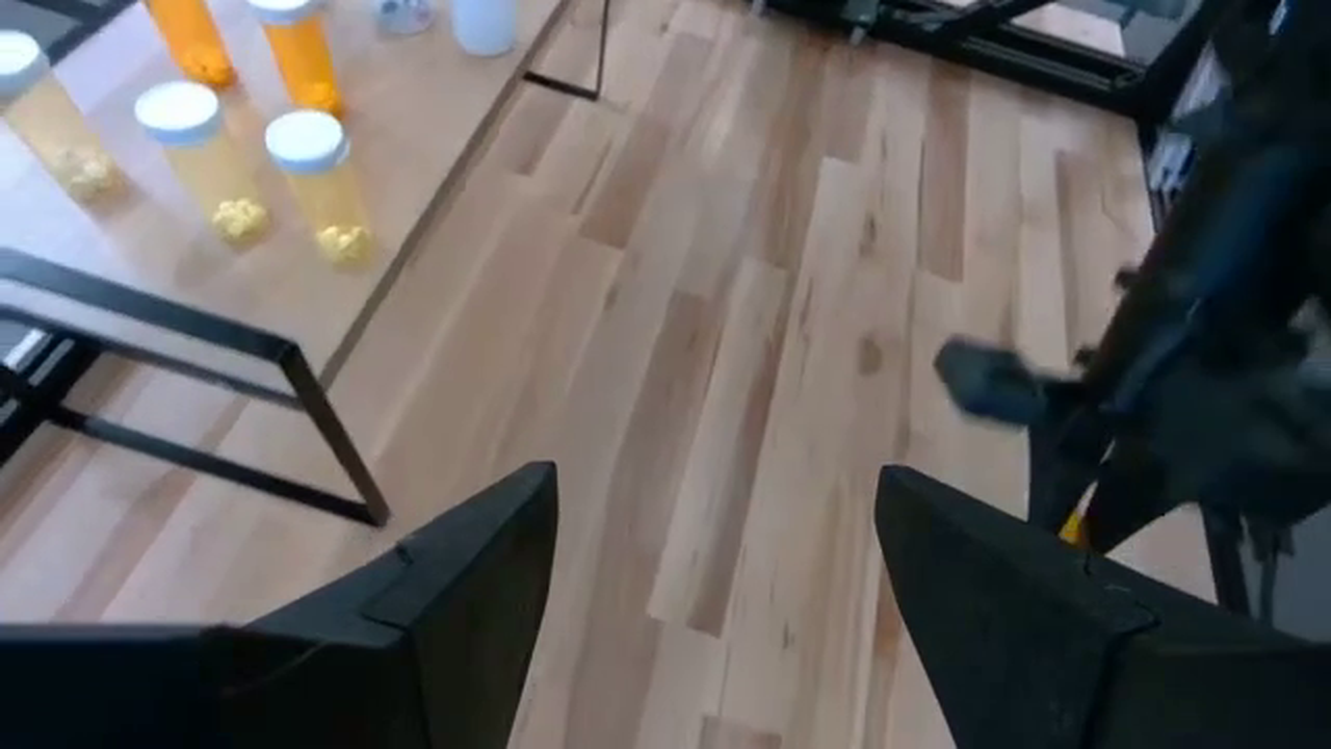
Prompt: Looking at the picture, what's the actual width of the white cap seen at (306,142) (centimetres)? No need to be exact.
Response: 3 cm

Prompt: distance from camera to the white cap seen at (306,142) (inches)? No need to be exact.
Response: 9 in

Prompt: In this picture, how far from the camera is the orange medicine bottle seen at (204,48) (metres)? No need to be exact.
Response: 0.32 m

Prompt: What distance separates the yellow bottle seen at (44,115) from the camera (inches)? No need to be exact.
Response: 10 in

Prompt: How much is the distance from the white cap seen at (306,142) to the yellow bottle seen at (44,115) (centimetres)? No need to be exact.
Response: 11 cm

